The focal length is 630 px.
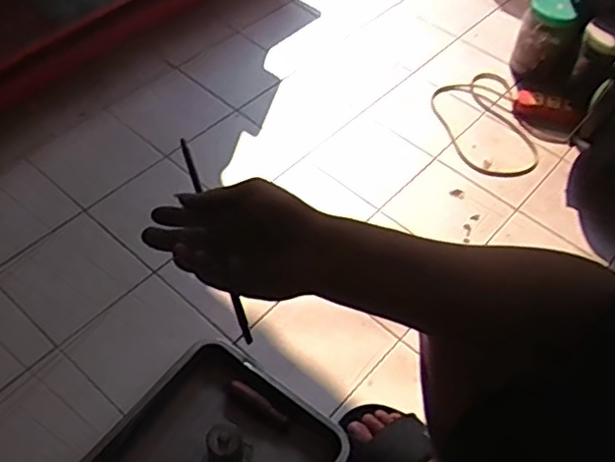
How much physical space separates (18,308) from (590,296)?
2.961 ft

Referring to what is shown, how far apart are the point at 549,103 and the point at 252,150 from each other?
671 mm

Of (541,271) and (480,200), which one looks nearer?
(541,271)

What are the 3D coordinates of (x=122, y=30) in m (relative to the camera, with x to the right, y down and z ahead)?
(-0.410, -0.442, 1.393)

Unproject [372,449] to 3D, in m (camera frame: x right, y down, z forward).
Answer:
(0.093, 0.312, 0.899)

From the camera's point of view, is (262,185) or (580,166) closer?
(262,185)

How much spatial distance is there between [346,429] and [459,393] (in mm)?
401

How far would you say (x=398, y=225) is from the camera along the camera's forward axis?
1.222 m

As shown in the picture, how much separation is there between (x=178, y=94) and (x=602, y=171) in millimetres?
867

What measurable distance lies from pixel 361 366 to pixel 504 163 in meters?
0.574

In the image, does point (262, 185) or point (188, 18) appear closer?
point (262, 185)

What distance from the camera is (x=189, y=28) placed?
1428 millimetres

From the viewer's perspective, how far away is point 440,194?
4.101 feet

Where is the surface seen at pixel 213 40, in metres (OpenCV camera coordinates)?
(-0.216, -0.438, 1.449)

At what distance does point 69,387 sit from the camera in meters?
0.966

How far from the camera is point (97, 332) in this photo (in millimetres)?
1013

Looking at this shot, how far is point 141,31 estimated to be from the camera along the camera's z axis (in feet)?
4.613

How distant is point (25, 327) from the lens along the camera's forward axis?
1.024m

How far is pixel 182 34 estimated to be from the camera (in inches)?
56.25

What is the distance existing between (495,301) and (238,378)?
1.828 ft

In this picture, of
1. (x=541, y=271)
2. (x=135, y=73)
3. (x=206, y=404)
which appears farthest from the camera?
(x=135, y=73)

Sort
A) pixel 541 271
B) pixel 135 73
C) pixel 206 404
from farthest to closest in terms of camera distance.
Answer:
pixel 135 73
pixel 206 404
pixel 541 271

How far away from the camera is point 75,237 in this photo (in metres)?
1.113
